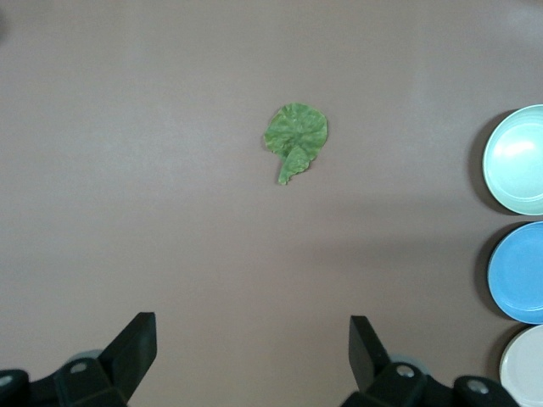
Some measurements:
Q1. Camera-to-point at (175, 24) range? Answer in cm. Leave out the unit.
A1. 58.3

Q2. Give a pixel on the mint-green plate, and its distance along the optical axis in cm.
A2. (517, 160), 60.3 cm

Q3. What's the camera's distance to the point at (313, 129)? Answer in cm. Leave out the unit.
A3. 59.6

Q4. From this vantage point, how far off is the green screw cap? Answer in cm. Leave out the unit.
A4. No green screw cap in this image

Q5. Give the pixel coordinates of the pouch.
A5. Not in view

